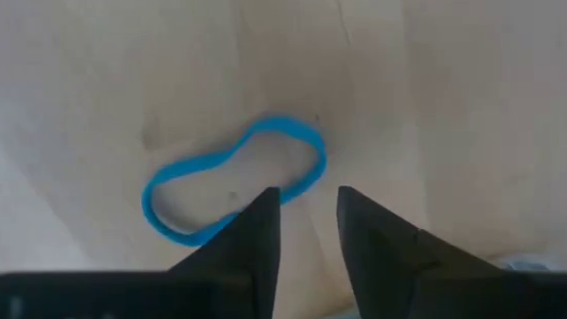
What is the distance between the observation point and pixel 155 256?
0.436 feet

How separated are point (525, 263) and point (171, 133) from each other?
15.6 cm

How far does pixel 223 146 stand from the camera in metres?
0.110

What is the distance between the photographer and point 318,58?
97 millimetres

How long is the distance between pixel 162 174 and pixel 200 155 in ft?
0.051

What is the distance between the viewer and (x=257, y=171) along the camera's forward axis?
4.54 inches

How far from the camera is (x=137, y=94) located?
0.330ft

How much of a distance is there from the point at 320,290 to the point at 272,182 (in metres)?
0.061

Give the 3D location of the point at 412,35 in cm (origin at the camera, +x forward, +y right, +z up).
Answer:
(9.6, 3.8, 3.6)

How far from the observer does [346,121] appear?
10.8cm

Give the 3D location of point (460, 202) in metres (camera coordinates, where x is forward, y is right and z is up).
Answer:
(0.127, 0.066, -0.016)

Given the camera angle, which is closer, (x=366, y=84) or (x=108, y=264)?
(x=366, y=84)

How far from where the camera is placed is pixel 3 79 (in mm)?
95

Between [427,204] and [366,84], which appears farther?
[427,204]

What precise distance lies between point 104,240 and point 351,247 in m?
0.096

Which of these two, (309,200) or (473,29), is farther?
(309,200)

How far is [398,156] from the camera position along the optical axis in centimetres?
11.5
